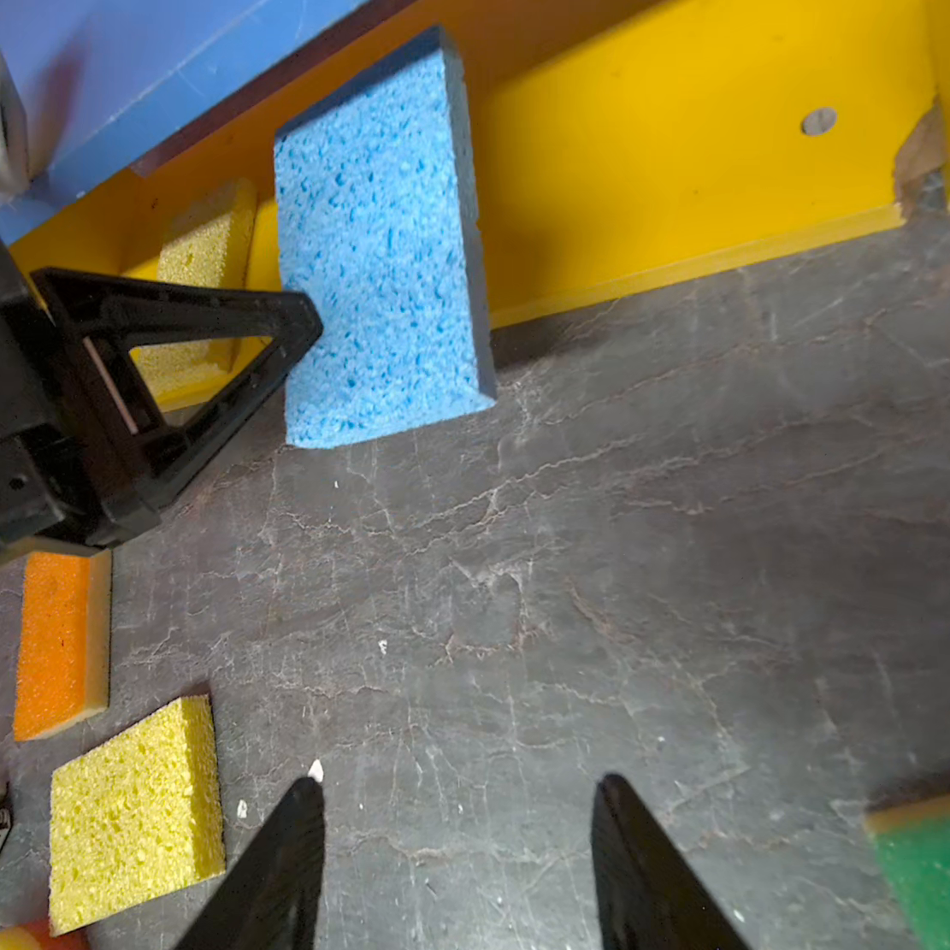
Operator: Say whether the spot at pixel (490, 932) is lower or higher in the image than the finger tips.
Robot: In the image, the spot at pixel (490, 932) appears lower than the finger tips.
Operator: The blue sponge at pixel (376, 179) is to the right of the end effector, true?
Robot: no
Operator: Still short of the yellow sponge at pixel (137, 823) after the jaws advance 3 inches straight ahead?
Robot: yes
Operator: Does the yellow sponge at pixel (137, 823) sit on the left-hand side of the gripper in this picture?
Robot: yes
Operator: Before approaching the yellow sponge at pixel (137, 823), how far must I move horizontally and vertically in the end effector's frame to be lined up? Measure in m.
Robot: Move the gripper 0.15 meters to the left and 0.17 meters down.
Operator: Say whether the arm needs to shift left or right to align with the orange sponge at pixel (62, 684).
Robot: Left, as far as I can tell.
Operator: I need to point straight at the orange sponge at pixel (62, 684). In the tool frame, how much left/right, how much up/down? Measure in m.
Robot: Aligning the claw with the orange sponge at pixel (62, 684) in the tool frame takes 0.23 meters to the left and 0.16 meters down.
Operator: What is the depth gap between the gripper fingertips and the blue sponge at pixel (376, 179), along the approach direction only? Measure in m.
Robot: Still 0.14 meters.
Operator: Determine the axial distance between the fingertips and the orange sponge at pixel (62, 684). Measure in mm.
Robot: About 190 millimeters, forward only.
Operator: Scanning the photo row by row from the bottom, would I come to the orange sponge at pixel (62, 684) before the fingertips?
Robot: No.
